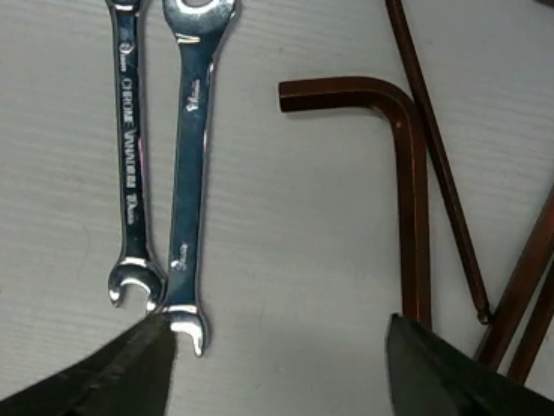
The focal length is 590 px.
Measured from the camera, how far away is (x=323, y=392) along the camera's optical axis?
0.21 m

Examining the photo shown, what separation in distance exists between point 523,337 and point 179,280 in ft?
0.40

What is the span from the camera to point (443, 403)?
0.09 m

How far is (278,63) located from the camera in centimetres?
19.9

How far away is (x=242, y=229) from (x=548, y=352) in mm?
116

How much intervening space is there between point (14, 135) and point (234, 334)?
0.10 meters

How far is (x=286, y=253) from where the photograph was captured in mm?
207

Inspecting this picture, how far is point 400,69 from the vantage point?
19.6cm

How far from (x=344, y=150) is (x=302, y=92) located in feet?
0.08

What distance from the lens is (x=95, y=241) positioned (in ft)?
0.69

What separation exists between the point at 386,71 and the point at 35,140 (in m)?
0.12

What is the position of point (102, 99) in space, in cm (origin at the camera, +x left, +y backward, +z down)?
(6.0, -20.5, -3.7)

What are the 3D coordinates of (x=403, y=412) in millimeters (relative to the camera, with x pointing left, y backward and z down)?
(-27, -123, 43)

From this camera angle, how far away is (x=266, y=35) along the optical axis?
0.20m

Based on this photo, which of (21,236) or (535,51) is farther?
(21,236)

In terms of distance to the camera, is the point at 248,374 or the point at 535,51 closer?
the point at 535,51

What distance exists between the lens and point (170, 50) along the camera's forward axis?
201 mm

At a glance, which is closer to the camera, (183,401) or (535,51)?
(535,51)

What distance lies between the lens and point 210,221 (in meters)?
0.21

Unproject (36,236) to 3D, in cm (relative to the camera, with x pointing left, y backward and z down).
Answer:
(8.7, -21.3, 1.0)

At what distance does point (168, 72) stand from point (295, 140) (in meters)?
0.05
